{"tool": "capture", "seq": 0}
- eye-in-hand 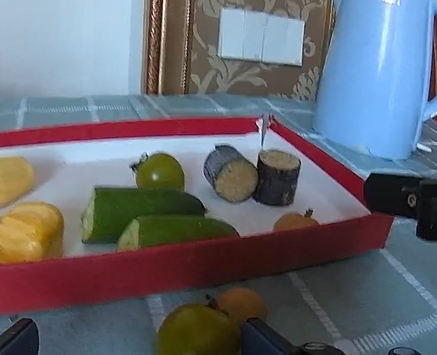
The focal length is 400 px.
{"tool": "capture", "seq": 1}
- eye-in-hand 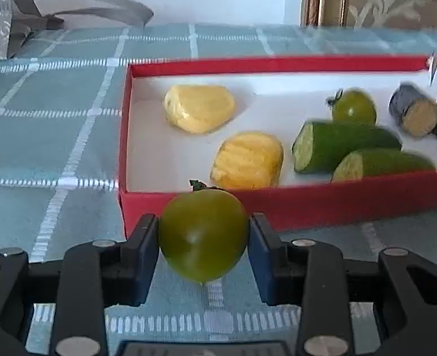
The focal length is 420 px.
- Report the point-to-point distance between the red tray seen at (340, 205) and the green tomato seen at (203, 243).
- 10.4 cm
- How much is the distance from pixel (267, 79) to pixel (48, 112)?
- 19.6 cm
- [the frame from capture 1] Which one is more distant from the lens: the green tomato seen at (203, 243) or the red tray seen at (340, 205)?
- the red tray
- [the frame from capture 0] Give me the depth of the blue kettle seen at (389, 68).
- 46.7 cm
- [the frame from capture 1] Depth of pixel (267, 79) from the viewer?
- 37.0 cm
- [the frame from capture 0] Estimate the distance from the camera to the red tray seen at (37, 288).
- 16.4 cm
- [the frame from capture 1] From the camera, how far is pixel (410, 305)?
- 7.4 cm
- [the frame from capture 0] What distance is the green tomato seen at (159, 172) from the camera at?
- 28.1 cm
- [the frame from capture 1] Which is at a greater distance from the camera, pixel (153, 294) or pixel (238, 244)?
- pixel (153, 294)
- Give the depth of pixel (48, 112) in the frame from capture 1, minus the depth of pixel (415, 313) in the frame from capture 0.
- 11.7 cm
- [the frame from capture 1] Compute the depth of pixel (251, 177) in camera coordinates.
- 23.7 cm
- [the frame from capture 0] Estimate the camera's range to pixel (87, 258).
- 16.8 cm
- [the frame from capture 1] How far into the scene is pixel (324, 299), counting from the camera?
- 7.9 cm
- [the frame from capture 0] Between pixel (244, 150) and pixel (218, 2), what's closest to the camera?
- pixel (244, 150)
